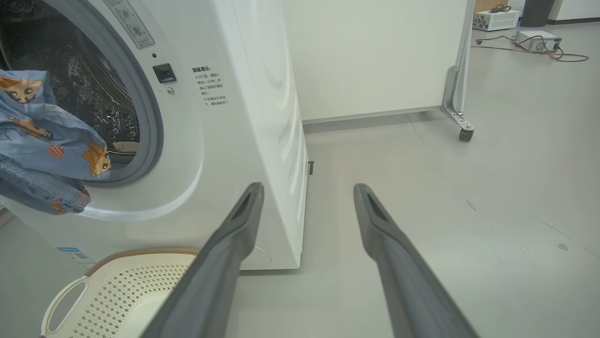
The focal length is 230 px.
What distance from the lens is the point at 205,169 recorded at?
1.167ft

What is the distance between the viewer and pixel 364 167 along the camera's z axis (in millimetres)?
863

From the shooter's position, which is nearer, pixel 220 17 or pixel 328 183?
pixel 220 17

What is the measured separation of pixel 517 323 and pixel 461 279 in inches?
4.54

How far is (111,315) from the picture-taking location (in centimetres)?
51.2

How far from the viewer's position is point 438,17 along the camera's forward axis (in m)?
0.771

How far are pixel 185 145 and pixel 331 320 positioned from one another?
0.437 meters

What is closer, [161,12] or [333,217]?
[161,12]

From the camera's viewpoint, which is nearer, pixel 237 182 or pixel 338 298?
pixel 237 182

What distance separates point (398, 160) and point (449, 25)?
19.99 inches

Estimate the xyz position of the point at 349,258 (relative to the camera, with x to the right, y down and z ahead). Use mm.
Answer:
(131, 179, 581)

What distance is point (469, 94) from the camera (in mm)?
1212

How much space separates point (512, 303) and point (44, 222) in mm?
1013

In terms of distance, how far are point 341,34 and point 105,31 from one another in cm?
77.6

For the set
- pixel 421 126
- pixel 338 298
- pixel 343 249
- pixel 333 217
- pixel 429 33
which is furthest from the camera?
pixel 421 126

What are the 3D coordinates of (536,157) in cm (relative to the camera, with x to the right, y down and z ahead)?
(80.2, -10.4, 73.1)

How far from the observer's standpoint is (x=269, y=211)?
414mm

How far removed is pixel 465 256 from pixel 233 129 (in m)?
0.580

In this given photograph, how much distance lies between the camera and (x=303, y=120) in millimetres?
1043

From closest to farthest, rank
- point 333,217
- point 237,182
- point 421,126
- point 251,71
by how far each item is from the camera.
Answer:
point 251,71, point 237,182, point 333,217, point 421,126

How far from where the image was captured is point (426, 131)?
3.222ft

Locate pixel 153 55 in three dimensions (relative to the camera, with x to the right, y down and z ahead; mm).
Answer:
(-177, -163, 276)

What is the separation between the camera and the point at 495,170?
723mm
